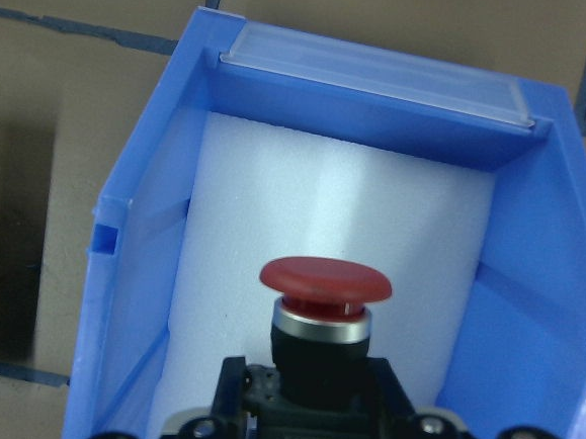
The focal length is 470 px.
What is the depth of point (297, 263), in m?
0.162
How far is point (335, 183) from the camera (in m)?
0.273
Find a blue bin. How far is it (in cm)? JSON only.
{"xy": [521, 366], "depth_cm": 21.7}
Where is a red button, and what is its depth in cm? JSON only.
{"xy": [325, 288], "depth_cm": 14.6}
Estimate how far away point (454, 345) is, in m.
0.282
